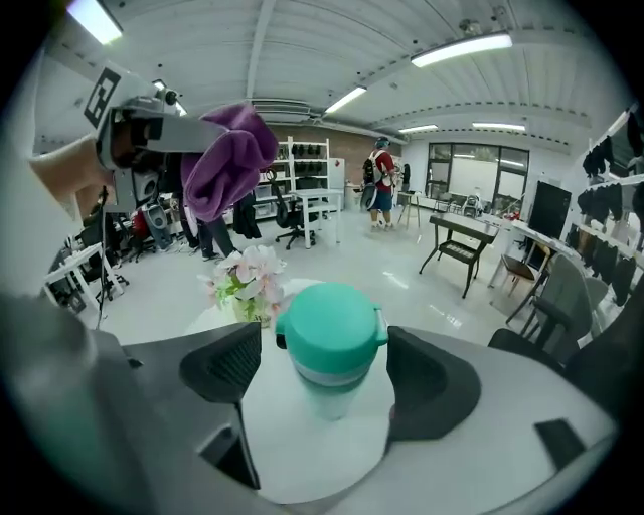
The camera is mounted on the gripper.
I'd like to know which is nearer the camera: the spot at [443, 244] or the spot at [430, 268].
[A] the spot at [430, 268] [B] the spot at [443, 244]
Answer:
B
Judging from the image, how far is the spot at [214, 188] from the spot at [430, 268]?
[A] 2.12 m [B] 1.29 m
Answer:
A
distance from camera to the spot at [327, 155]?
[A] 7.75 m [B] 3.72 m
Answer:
B
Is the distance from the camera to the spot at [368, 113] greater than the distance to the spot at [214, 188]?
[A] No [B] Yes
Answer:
B
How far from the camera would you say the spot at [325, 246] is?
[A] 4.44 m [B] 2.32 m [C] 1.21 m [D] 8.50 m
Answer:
B
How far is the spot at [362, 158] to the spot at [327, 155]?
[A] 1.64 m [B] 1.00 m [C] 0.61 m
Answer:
A
